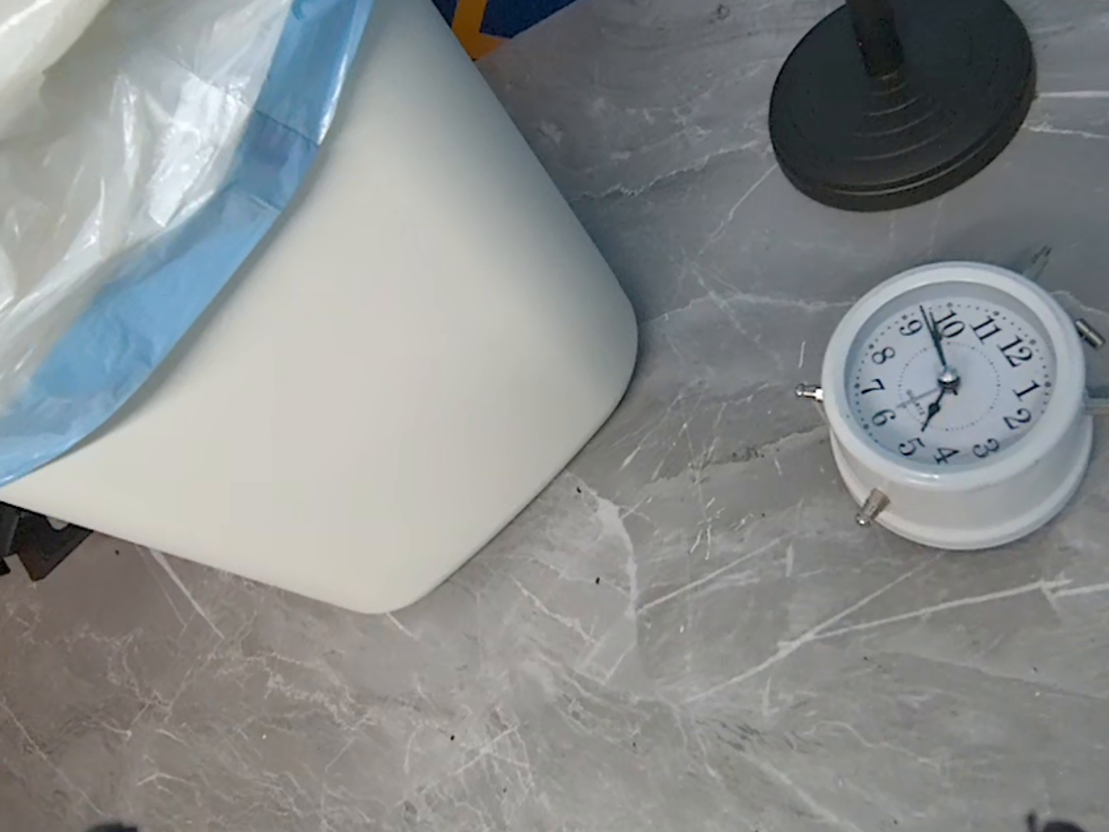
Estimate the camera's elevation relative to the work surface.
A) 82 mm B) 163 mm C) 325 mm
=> C)
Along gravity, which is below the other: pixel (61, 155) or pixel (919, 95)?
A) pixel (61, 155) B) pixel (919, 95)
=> B)
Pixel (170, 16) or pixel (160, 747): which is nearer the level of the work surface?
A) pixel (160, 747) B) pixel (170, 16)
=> A)
